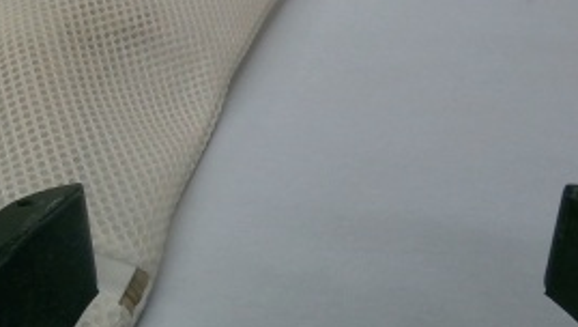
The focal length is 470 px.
Is the point at (340, 302) or is the point at (282, 168) the farther one from the camera?
point at (282, 168)
What depth would a depth sensor at the camera report for the point at (7, 188) in cm?
17.9
Is the separation between the point at (140, 254) and the camera under 10 cm? Yes or no?
no
